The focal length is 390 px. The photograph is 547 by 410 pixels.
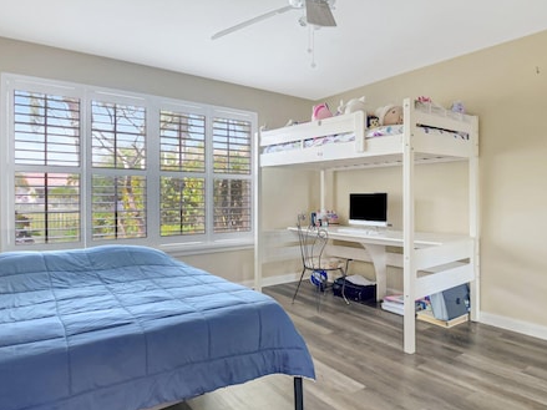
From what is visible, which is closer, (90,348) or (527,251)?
(90,348)

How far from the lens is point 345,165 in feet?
14.3

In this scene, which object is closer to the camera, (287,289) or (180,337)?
(180,337)

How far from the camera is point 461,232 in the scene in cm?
341

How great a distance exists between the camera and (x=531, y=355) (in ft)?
8.38

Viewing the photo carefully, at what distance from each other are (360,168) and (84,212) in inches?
114

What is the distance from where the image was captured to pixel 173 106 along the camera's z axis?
4.15 metres

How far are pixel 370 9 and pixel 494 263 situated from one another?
2.29 meters

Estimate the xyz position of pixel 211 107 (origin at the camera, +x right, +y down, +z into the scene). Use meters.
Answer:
(-0.67, -1.07, 4.36)

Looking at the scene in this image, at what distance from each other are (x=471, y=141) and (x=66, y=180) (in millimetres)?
3568

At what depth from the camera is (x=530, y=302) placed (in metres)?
2.92

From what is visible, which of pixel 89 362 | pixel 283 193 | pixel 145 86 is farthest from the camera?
pixel 283 193

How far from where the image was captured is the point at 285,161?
390 cm

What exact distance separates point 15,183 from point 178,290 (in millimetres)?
2116

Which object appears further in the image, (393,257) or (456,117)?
(393,257)

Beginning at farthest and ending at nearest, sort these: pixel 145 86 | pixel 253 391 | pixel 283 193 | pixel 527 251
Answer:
pixel 283 193 → pixel 145 86 → pixel 527 251 → pixel 253 391

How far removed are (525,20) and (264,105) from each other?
2848 millimetres

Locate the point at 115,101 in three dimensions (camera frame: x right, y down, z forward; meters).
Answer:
(-1.48, -0.98, 3.85)

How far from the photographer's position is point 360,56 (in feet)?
11.6

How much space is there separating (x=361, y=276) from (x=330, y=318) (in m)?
1.11

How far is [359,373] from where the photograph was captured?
95.8 inches

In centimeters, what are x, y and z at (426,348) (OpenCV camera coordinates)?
(114, 106, 278)

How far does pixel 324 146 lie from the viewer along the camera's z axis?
3.40m
